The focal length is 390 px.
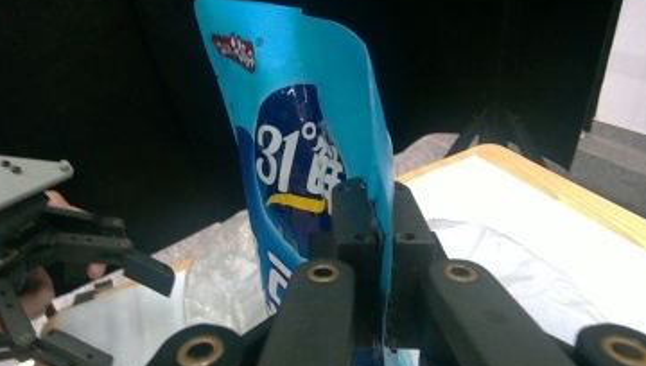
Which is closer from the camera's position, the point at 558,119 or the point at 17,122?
the point at 17,122

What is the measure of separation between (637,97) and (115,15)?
175.7 cm

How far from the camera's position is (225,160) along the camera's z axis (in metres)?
1.18

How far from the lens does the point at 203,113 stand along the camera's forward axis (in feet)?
3.56

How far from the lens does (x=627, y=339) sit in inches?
2.13

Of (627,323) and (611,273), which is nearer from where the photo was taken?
(627,323)

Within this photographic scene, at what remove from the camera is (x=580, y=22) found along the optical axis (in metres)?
1.06

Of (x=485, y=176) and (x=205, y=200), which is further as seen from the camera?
(x=205, y=200)

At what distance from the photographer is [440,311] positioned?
0.06m

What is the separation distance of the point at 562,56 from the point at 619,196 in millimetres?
552

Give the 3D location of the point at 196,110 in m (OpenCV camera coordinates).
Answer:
(-0.343, -0.198, 1.075)

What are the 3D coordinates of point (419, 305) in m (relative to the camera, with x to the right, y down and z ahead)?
(0.019, 0.024, 0.077)

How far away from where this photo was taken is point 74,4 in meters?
0.86

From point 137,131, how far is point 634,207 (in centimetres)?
155.2

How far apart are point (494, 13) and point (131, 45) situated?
3.443 ft

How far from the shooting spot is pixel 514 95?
1332 millimetres

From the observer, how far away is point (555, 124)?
125.2cm

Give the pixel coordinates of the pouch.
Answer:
(309,164)
